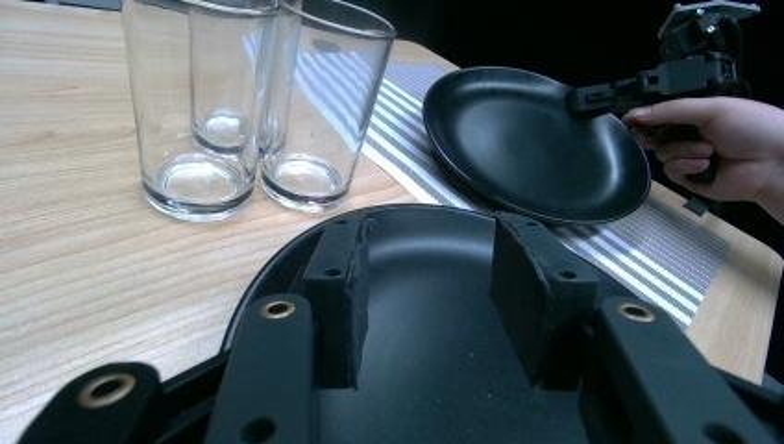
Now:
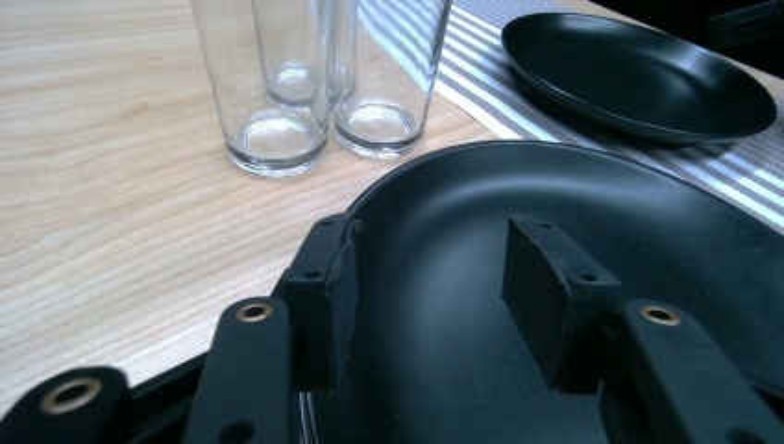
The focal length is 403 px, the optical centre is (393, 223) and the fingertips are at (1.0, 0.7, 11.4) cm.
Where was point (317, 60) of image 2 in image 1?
[250, 111]
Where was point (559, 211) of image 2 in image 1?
[468, 272]
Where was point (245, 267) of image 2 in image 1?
[150, 314]
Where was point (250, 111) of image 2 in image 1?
[174, 153]
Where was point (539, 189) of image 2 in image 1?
[451, 250]
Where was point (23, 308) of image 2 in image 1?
out of view
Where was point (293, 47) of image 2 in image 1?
[227, 95]
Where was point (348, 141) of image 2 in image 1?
[274, 192]
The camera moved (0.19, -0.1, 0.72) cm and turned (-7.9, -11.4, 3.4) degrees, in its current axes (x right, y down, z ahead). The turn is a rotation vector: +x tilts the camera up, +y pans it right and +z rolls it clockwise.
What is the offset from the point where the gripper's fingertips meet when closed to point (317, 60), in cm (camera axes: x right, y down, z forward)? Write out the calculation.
Match in image 1: (250, 111)
Lens distortion: small
With the camera's turn undone = (250, 111) rotated by (7.9, 11.4, -3.4) degrees = (323, 62)
Disparity in x = 323 - 317 = 6 px, too small to triangulate
Estimated depth ~ 18.6 cm
Right of the camera = (x - centre x) * depth / focal length = (317 - 393) * 18.6 / 403 = -3.5 cm
Down from the camera = (y - centre y) * depth / focal length = (60 - 223) * 18.6 / 403 = -7.5 cm
From the fingertips = (right, down, depth) - fingertips = (-3.5, -7.5, 18.6) - (1.0, 0.7, 11.4) = (-4.5, -8.2, 7.2) cm
Is that point where the fingertips would close? no
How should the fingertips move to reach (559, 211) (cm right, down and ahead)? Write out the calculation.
Match in image 1: (468, 272)
Lens distortion: small
With the camera's turn undone = (468, 272) rotated by (7.9, 11.4, -3.4) degrees = (556, 210)
Disparity in x = 556 - 559 = -3 px, too small to triangulate
Estimated depth ~ 19.8 cm
Right of the camera = (x - centre x) * depth / focal length = (559 - 393) * 19.8 / 403 = 8.2 cm
Down from the camera = (y - centre y) * depth / focal length = (211 - 223) * 19.8 / 403 = -0.6 cm
From the fingertips = (right, down, depth) - fingertips = (8.2, -0.6, 19.8) - (1.0, 0.7, 11.4) = (7.2, -1.3, 8.4) cm
Is that point where the fingertips would close? no
